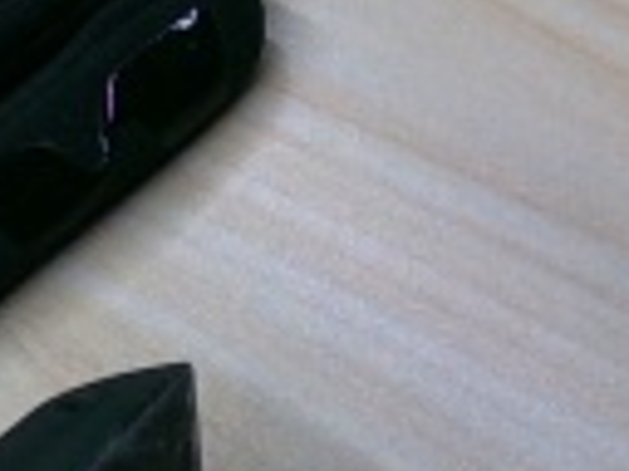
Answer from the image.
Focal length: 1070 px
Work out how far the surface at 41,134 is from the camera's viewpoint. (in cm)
Its depth is about 13 cm.
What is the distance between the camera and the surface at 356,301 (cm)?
12 cm, roughly.
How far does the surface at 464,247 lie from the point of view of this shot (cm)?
12 cm from the camera.
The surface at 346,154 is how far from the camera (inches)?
5 in.
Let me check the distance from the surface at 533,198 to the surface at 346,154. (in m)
Looks like 0.02 m.
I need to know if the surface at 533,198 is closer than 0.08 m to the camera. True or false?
false
